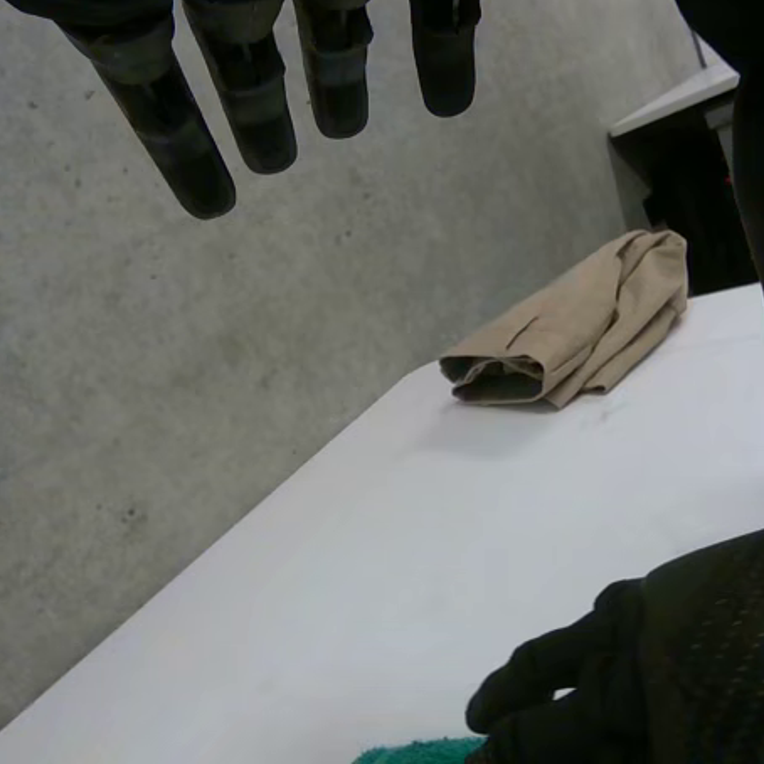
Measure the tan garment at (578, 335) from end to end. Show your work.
Real span ≈ 24.5 cm
Edge pixels: (479, 403), (685, 264)
Apparent span = sqrt((685 - 479)^2 + (403 - 264)^2) = 249 px
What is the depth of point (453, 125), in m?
1.131
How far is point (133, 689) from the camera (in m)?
0.476
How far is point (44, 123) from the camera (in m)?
0.612
